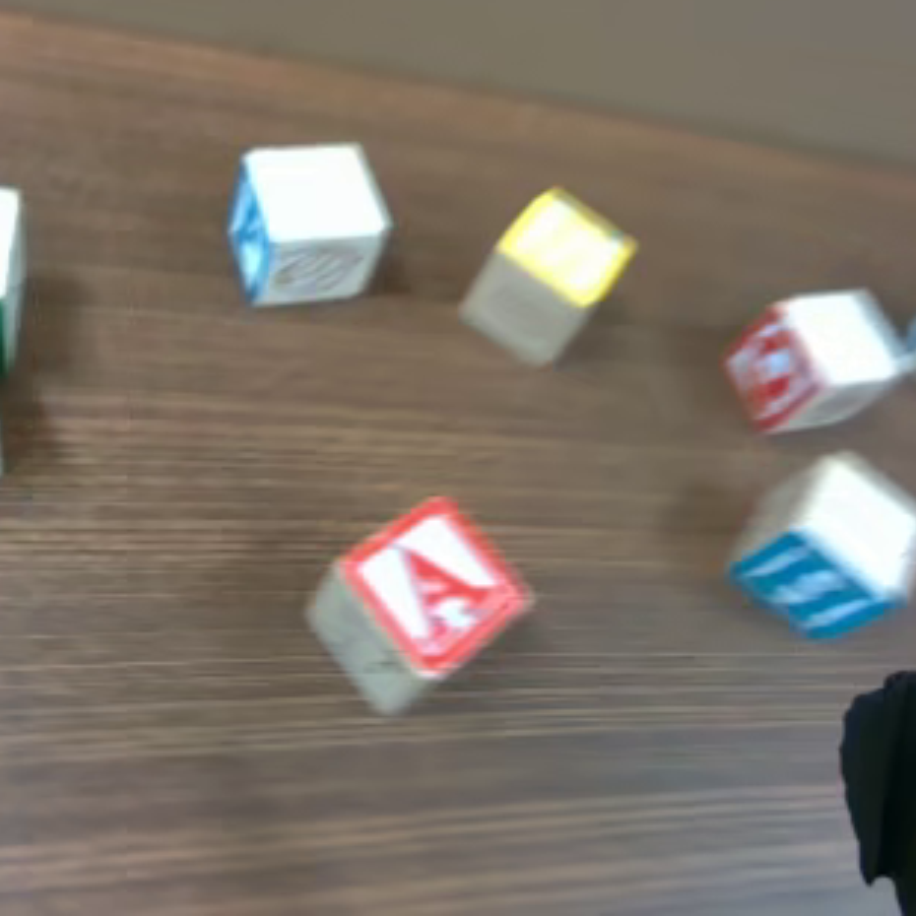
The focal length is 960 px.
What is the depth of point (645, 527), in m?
0.26
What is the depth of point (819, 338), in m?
0.27
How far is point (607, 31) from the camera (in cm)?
32.2
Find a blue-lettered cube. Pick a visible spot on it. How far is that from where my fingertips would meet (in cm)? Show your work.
Where the fingertips would meet: pixel (402, 726), depth ≈ 9.5 cm
Blue-lettered cube: pixel (828, 559), depth ≈ 23.3 cm
Ahead = object depth - fingertip depth = 23.3 - 9.5 = 13.8 cm
Right of the fingertips ≈ 10.3 cm
Down from the fingertips ≈ 0.8 cm
Straight-line distance = √(ahead² + right² + down²) = √(13.8² + 10.3² + 0.8²) = 17.2 cm
